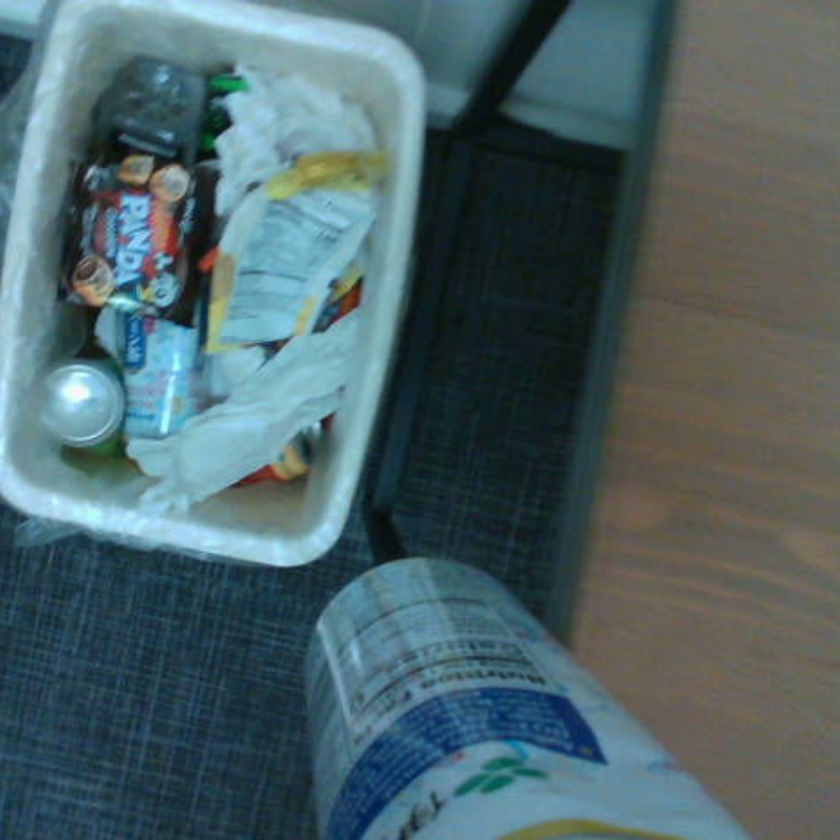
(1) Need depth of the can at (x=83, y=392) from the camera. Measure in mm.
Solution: approx. 649 mm
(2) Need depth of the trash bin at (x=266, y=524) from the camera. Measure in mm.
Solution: approx. 632 mm
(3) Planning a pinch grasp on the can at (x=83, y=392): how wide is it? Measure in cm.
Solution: approx. 5.0 cm
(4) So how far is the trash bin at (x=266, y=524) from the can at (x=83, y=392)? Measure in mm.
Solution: approx. 139 mm
